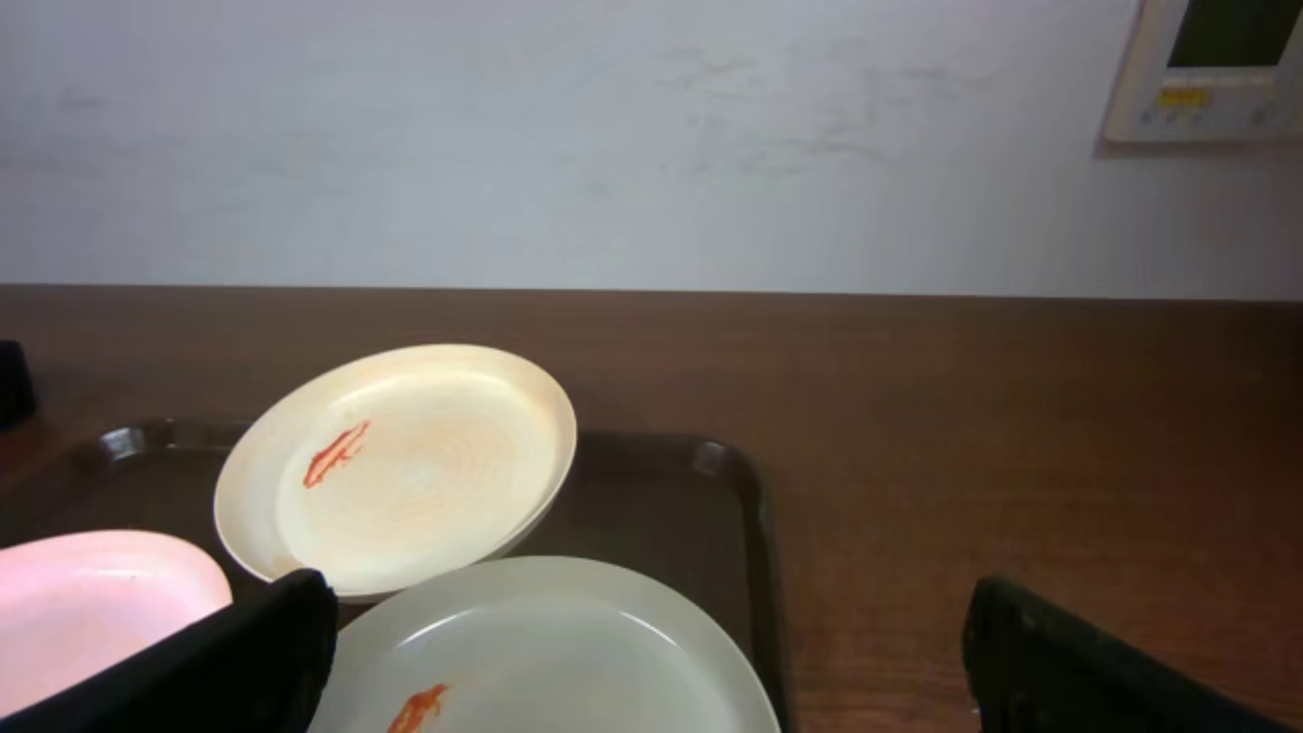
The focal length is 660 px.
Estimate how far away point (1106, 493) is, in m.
0.368
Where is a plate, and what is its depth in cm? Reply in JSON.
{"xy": [391, 479], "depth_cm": 36.4}
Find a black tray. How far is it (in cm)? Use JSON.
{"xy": [658, 512], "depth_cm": 35.6}
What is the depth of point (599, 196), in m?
0.587
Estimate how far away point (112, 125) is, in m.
0.581
